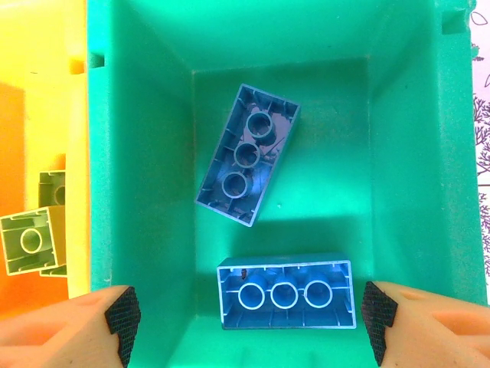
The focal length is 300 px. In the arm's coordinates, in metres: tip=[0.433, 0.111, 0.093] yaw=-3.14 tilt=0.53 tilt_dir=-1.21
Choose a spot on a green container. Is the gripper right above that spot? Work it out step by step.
Green container: at (138, 192)
Spot straight below the gripper: (272, 261)
Error right in the image ≈ -0.045 m
Error up in the image ≈ 0.034 m
Image right, in the arm's axes = (cos(yaw), sin(yaw)) = (cos(-3.14), sin(-3.14)) = (-1.000, -0.002)
Image up, in the arm's axes = (-sin(yaw), cos(yaw)) = (0.002, -1.000)
Move = error right × image right + error up × image up = -0.045 × (-1.000, -0.002) + 0.034 × (0.002, -1.000) = (0.045, -0.034) m
New position = tip + move = (0.433, 0.111) + (0.045, -0.034) = (0.478, 0.077) m
Length of the move = √(0.045² + (-0.034)²) = 0.056 m
Lined up (within 0.02 m)? 0.056 ≥ 0.02, so no
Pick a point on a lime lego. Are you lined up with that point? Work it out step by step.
Lime lego: at (31, 241)
Spot straight below the gripper: (272, 261)
Error right in the image ≈ -0.128 m
Error up in the image ≈ 0.010 m
Image right, in the arm's axes = (cos(yaw), sin(yaw)) = (cos(-3.14), sin(-3.14)) = (-1.000, -0.002)
Image up, in the arm's axes = (-sin(yaw), cos(yaw)) = (0.002, -1.000)
Move = error right × image right + error up × image up = -0.128 × (-1.000, -0.002) + 0.010 × (0.002, -1.000) = (0.128, -0.010) m
New position = tip + move = (0.433, 0.111) + (0.128, -0.010) = (0.561, 0.101) m
Length of the move = √(0.128² + (-0.010)²) = 0.128 m
Lined up (within 0.02 m)? 0.128 ≥ 0.02, so no
